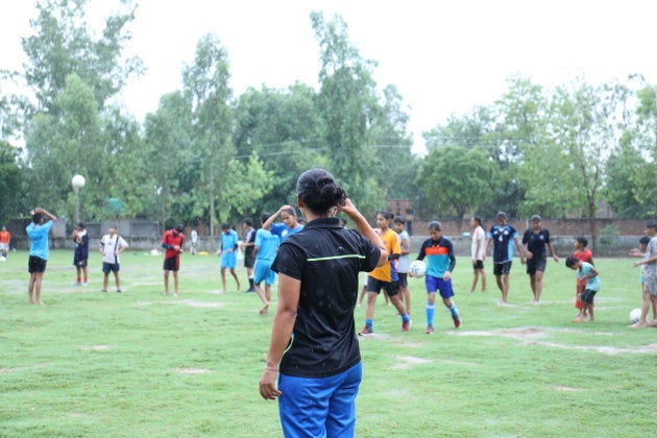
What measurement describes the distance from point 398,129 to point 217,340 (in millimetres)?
66632

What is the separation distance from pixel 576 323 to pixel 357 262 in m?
10.1

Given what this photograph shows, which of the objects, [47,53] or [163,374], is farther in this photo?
[47,53]

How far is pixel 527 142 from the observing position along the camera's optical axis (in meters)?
60.4

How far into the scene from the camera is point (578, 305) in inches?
522

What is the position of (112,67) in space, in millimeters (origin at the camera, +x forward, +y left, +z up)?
(54438, 15901, 11150)

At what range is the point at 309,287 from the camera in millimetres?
3701

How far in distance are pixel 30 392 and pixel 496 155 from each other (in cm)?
6091

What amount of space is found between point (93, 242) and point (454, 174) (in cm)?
2800

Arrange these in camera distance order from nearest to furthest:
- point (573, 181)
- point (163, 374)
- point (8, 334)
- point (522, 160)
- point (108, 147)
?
point (163, 374) < point (8, 334) < point (573, 181) < point (108, 147) < point (522, 160)

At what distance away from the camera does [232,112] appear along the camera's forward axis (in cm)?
5097

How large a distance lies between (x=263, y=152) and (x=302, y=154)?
385 cm

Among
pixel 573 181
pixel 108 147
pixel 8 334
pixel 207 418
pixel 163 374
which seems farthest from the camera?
pixel 108 147

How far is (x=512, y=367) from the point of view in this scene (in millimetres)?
8789

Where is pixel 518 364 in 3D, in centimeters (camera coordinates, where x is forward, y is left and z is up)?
(902, -232, -177)

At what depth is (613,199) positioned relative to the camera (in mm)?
51875

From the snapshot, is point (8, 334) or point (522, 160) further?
point (522, 160)

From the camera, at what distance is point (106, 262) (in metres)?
18.5

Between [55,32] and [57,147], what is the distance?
9548mm

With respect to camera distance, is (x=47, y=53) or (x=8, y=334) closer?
(x=8, y=334)

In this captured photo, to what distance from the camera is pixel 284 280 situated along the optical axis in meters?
3.64

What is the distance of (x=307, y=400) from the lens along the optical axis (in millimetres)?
3615

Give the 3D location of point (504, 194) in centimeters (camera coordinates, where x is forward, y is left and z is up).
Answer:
(6425, -1524, 213)
